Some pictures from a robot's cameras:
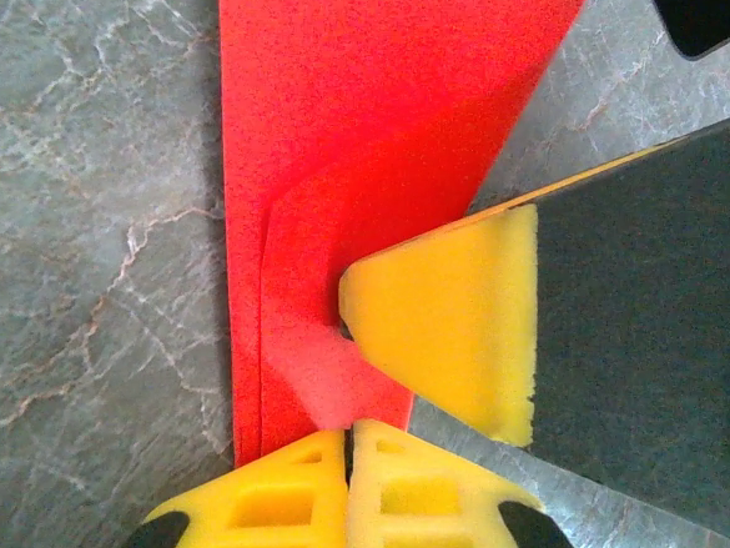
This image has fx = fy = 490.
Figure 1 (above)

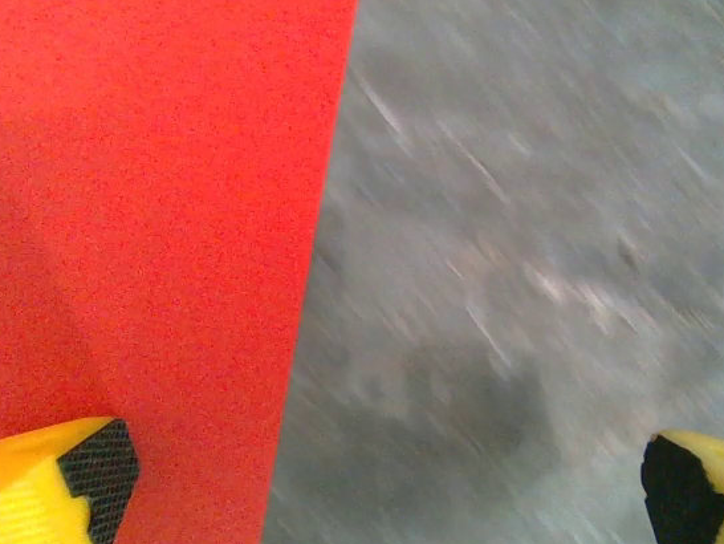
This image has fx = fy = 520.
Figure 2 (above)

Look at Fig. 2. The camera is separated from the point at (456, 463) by 107 millimeters.
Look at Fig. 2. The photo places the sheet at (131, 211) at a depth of 94 millimeters.
